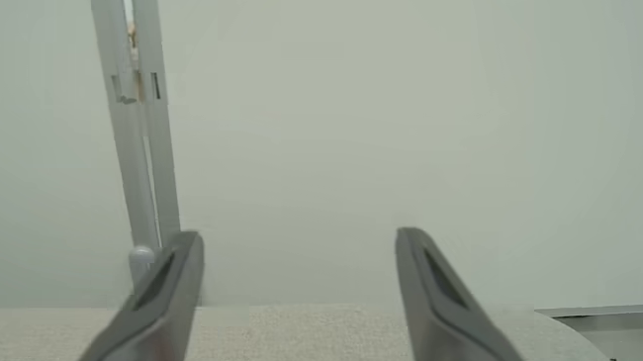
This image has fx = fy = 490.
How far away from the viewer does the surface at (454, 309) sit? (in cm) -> 8.5cm
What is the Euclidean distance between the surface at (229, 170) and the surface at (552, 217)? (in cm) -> 47.6cm
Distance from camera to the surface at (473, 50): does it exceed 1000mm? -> no
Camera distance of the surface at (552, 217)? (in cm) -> 74.3cm
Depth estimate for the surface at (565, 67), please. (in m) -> 0.656m
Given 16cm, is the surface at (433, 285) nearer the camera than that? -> yes
